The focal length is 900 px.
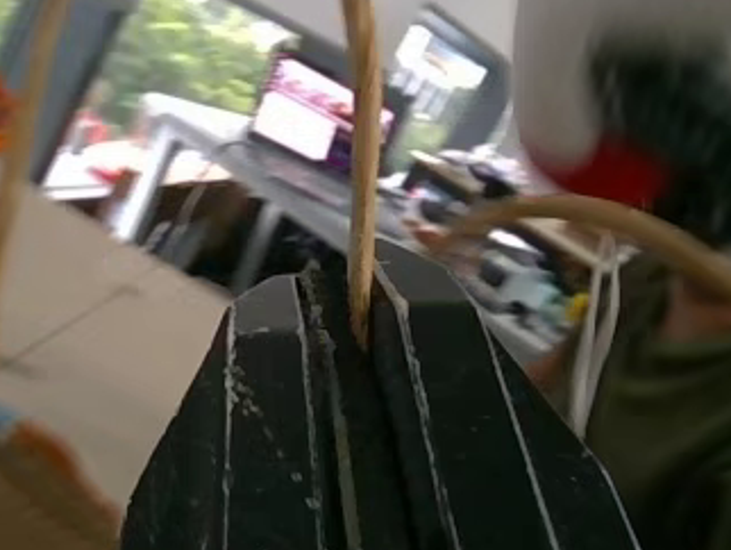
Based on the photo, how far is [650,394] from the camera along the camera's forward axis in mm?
954

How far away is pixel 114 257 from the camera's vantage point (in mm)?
668

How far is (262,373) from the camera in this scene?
0.069m

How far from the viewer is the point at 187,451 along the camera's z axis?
0.209 feet

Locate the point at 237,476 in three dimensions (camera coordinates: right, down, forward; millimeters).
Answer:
(-9, 14, 61)

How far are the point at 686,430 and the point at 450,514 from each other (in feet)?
3.038

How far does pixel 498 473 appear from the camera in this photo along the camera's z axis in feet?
0.206

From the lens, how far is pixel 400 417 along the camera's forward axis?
66mm

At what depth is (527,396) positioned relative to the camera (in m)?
0.070

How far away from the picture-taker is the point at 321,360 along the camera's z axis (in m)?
0.073

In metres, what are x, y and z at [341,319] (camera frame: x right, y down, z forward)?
(-0.002, 0.004, 0.080)

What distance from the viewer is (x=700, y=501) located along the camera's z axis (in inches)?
35.84

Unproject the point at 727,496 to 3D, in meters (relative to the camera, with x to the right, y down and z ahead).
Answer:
(0.335, 0.207, 0.900)
